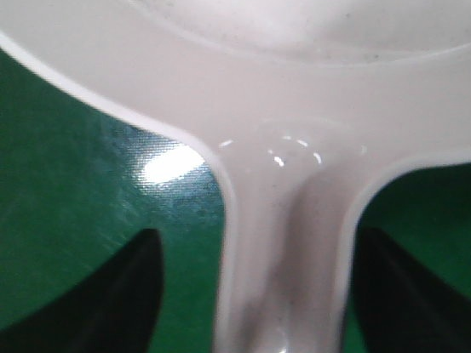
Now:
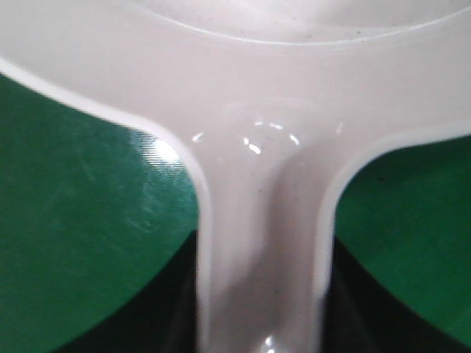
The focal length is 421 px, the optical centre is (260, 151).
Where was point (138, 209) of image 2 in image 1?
[110, 219]
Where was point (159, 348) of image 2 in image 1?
on the gripper
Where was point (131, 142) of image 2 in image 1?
[103, 139]
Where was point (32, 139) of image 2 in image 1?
out of view
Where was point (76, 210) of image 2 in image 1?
[38, 221]
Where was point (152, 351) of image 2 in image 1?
on the gripper
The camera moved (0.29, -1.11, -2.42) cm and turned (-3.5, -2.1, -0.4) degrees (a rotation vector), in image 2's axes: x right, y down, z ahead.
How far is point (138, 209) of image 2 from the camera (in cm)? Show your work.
Match in image 1: (110, 219)
Lens distortion: small
Corrected for the turn = (110, 219) rotated by (3.5, 2.1, 0.4) degrees = (128, 191)
Disparity in y = 191 - 209 = -18 px
Pixels from centre = 191 - 151 = 40 px
Depth = (focal length × move down - pixels from centre × move ahead) / disparity = (421 × (-1.11) - 40 × (-2.42)) / (-18) = (-467.31 - (-96.8)) / (-18) = -370.51 / (-18) = 20.6 cm
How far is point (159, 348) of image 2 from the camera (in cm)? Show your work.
Match in image 1: it moves with the camera, so can't triangulate
Depth by eye ≈ 6.6 cm
